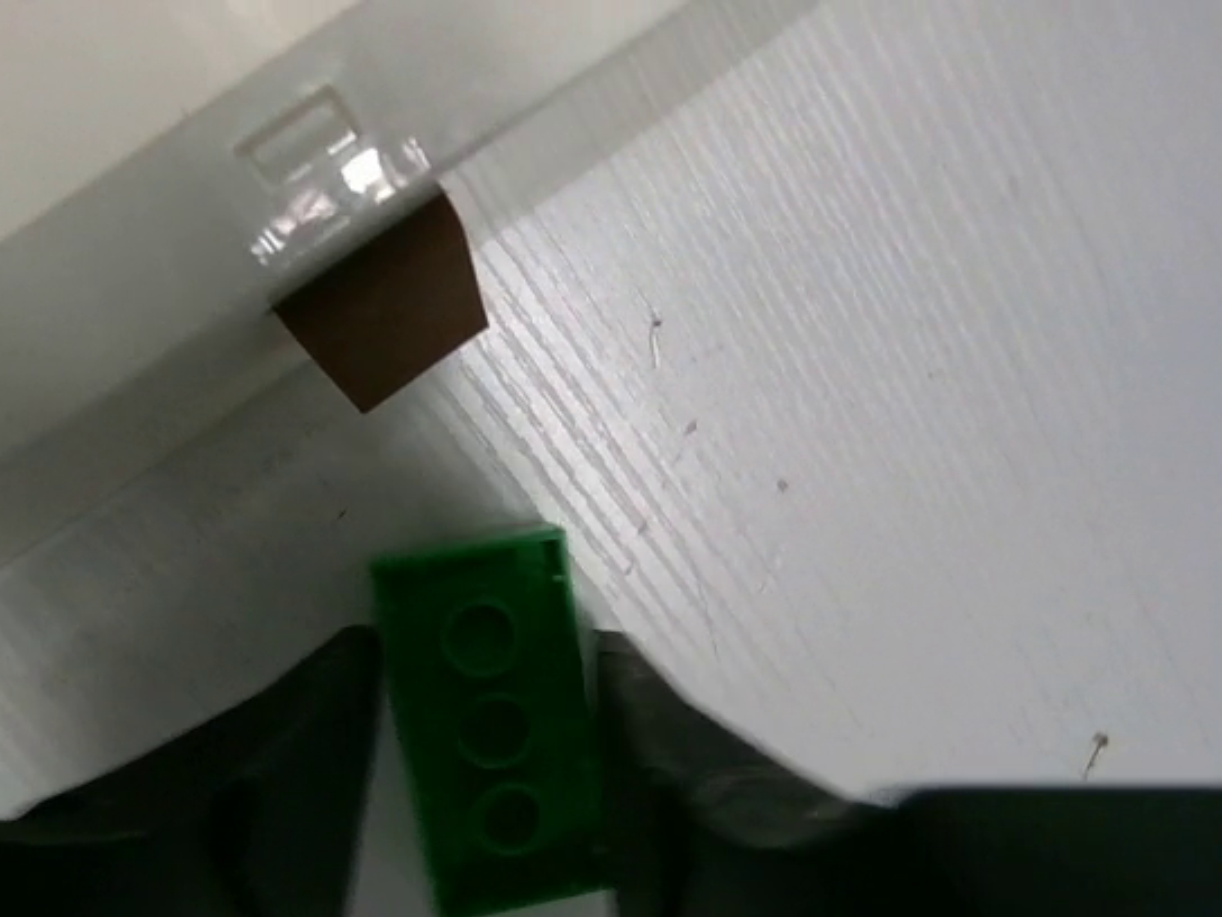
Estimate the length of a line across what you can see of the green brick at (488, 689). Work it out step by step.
Actual size: about 6.3 cm
Endpoints: (466, 546), (522, 904)
Apparent size = sqrt((522 - 466)^2 + (904 - 546)^2) = 362 px
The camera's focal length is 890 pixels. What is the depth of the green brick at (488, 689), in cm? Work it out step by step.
Depth = focal length * actual size / apparent size = 890 * 6.3 / 362 = 15.5 cm
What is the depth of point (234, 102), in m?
0.069
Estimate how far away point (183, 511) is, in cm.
14.4
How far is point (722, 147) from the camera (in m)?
0.147
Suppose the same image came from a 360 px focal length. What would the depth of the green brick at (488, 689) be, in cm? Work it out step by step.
Depth = focal length * actual size / apparent size = 360 * 6.3 / 362 = 6.3 cm
